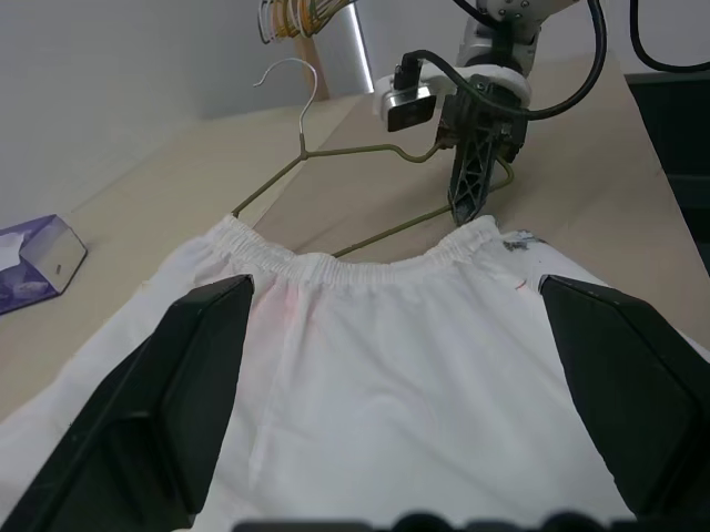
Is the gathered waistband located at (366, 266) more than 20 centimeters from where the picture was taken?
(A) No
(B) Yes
B

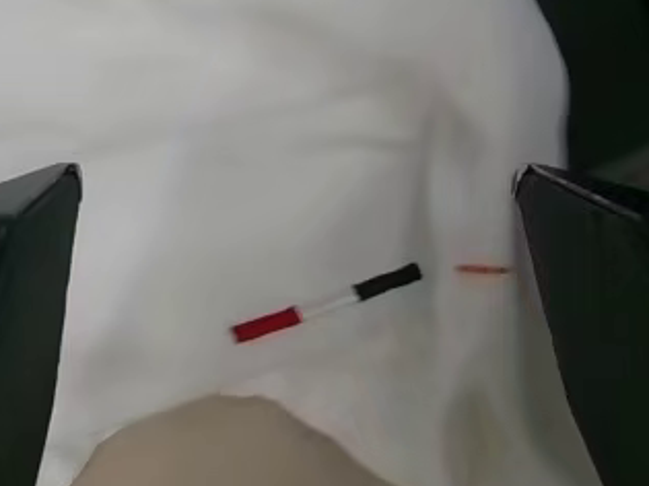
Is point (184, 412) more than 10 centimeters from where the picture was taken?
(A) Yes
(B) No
A

